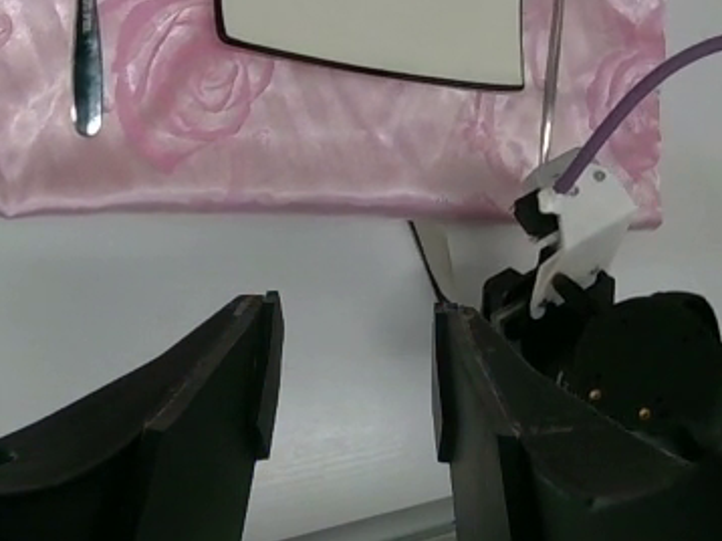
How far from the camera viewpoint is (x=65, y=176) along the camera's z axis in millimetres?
395

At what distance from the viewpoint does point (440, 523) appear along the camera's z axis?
21.59 inches

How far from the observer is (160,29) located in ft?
1.348

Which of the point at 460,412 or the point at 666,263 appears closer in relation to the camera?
the point at 460,412

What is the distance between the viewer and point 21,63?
382 mm

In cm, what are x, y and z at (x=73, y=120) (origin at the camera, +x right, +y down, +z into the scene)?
(-14.3, -7.5, 39.5)

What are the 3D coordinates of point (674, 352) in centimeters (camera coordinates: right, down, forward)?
(12.6, 3.3, 31.6)

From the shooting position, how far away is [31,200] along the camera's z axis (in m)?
0.389

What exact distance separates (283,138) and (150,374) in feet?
1.153

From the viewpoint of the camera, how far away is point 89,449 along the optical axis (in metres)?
0.081

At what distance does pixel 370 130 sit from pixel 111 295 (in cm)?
17.6

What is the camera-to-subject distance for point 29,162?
38.7cm

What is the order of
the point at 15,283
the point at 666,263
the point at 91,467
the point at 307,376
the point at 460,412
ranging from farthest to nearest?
the point at 666,263, the point at 307,376, the point at 15,283, the point at 460,412, the point at 91,467

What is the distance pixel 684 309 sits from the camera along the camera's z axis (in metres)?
0.322

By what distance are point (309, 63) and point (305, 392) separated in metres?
0.195

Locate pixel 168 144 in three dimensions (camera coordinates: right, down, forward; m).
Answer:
(-0.101, -0.066, 0.415)

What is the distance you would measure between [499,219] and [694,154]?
0.758 feet

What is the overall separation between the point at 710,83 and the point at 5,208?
555mm

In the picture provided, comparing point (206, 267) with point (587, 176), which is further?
point (206, 267)

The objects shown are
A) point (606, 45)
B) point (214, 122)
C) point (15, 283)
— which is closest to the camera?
point (15, 283)

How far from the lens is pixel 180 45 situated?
41.6cm

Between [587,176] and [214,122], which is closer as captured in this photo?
[587,176]

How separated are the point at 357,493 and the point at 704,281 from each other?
36.4cm
